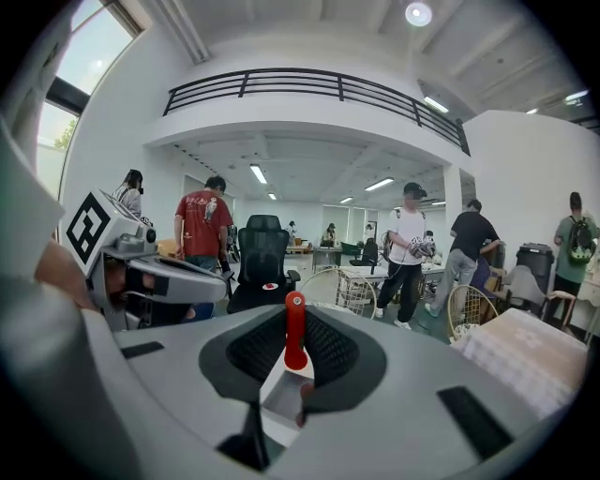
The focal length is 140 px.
<question>Depth to the knife at (294, 330), please. Answer in metres.</question>
<answer>I'd say 0.10 metres.</answer>
<question>Depth to the point at (395, 271), please. Answer in metres.</question>
<answer>I'd say 1.39 metres.</answer>
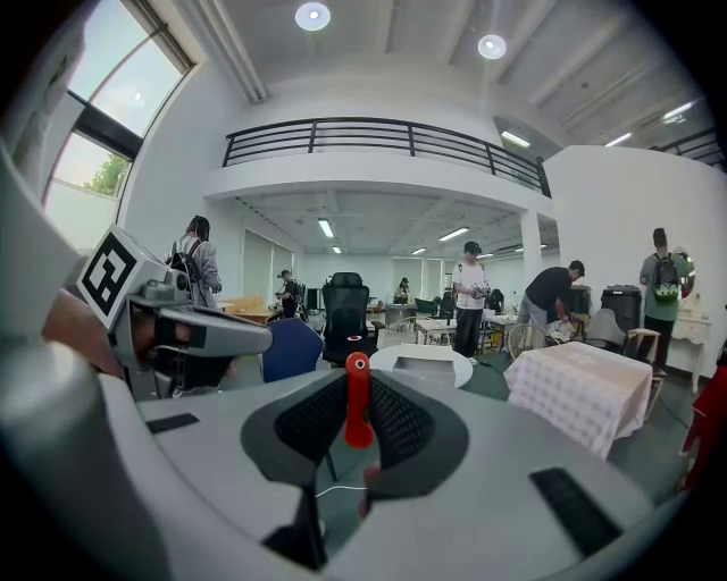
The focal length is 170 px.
<question>Depth to the point at (384, 367), please. Answer in metres.</question>
<answer>I'd say 0.75 metres.</answer>
<question>Depth to the red utility knife at (358, 402), please. Answer in metres.</question>
<answer>I'd say 0.10 metres.</answer>
